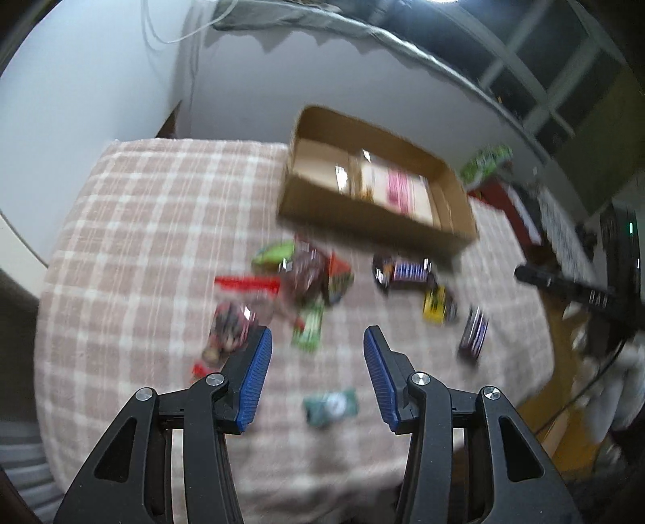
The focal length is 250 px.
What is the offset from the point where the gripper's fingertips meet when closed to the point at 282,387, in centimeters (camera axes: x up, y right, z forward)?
(-6.2, -2.9, 5.3)

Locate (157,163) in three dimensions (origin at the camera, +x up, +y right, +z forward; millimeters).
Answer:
(131, -201, 242)

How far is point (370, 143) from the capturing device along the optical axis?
338 mm

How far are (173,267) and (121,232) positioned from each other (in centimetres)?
7.7

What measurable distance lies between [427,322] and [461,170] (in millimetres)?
956

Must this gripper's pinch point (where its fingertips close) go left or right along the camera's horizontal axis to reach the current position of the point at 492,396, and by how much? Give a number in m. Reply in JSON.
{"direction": "right", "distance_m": 0.059}

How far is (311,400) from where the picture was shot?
18.4 cm

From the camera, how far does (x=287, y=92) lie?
1.910 ft

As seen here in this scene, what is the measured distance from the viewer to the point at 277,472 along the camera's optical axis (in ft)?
0.479

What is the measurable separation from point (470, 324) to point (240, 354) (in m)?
0.288

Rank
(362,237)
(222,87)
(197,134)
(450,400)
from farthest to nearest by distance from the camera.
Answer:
(197,134) → (222,87) → (362,237) → (450,400)

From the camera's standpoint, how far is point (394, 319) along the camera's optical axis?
0.249 metres

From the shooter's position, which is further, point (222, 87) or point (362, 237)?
point (222, 87)

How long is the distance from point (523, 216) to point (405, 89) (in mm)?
733

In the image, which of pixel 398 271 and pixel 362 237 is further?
pixel 362 237

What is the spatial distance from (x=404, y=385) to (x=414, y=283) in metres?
0.207

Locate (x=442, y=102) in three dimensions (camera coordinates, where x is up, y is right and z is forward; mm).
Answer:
(550, 413, 614)

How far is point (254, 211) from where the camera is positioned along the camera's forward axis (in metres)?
0.257

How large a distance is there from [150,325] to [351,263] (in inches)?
8.16

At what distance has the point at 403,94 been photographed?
600 millimetres

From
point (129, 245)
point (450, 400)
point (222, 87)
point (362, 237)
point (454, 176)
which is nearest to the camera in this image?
point (450, 400)

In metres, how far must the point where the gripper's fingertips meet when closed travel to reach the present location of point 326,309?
0.101

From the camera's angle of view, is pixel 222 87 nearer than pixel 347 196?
No

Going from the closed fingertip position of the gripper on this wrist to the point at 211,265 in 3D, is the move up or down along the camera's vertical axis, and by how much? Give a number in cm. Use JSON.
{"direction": "up", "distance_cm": 3.7}

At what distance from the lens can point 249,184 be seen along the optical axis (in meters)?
0.271

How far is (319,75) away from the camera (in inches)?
21.27

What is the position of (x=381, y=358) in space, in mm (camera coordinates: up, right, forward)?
(-35, 25, 90)
